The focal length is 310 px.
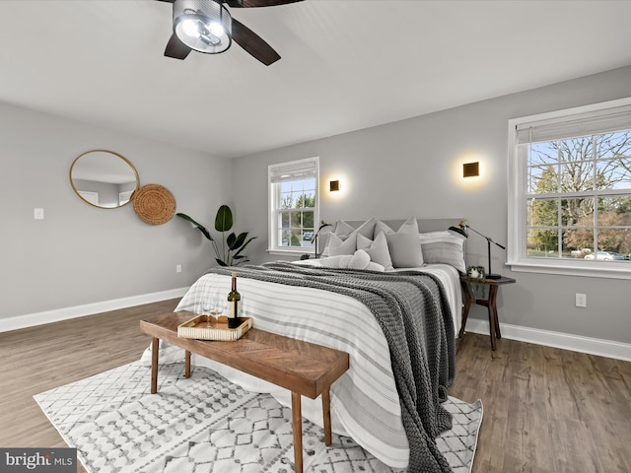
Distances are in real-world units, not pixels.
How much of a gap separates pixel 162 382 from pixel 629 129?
417 centimetres

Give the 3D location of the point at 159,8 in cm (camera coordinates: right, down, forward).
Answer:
(-95, -139, 187)

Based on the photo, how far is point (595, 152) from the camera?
2.76 m

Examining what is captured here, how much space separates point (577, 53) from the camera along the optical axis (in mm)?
2344

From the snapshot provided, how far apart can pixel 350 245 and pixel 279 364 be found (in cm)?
194

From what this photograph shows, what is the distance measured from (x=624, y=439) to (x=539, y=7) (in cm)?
246

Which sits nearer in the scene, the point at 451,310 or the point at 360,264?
the point at 451,310

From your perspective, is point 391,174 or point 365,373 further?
point 391,174

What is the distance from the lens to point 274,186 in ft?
16.9

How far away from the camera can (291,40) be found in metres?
2.21

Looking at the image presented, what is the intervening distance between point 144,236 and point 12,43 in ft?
8.98

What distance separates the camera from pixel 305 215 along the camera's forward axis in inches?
190

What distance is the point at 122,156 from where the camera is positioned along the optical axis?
4227 millimetres

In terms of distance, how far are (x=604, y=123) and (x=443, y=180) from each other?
4.48 feet

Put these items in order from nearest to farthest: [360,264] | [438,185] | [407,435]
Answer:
[407,435] < [360,264] < [438,185]

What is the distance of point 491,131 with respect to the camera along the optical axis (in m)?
3.13

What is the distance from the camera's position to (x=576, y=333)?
108 inches

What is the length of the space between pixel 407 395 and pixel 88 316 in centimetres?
409

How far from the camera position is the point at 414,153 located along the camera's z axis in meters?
3.62

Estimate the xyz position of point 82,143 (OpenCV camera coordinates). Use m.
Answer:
(-2.93, -1.17, 3.86)

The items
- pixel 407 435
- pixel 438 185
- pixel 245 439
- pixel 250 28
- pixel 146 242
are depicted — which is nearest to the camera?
pixel 407 435

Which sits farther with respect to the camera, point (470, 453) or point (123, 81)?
point (123, 81)

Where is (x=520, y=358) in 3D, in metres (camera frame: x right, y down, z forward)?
(1.71, 1.02, 2.57)
